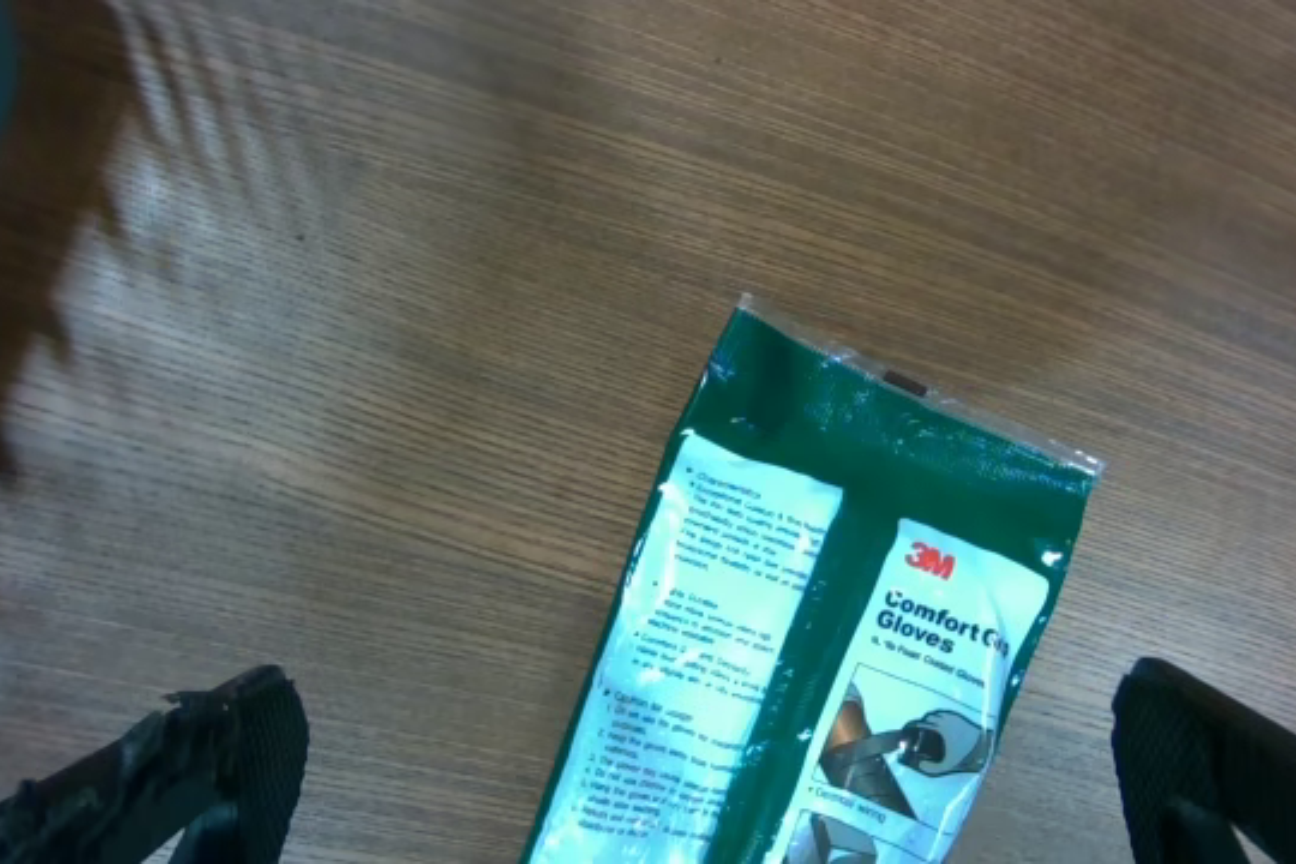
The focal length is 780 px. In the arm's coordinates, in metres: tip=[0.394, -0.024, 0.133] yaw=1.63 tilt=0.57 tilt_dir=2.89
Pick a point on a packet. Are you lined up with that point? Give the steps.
Packet: pixel (860, 526)
Spot straight below the gripper: (616, 587)
Offset right in the image ≈ 0.074 m
Offset up in the image ≈ 0.019 m
Image right, in the arm's axes = (cos(yaw), sin(yaw)) = (cos(1.63), sin(1.63)) = (-0.059, 0.998)
Image up, in the arm's axes = (-sin(yaw), cos(yaw)) = (-0.998, -0.059)
Move = offset right × image right + offset up × image up = 0.074 × (-0.059, 0.998) + 0.019 × (-0.998, -0.059) = (-0.023, 0.073) m
Goal = tip + move = (0.394, -0.024) + (-0.023, 0.073) = (0.371, 0.049) m
Distance to move = √((-0.023)² + 0.073²) = 0.077 m
Lined up (within 0.02 m)? 0.077 ≥ 0.02, so no
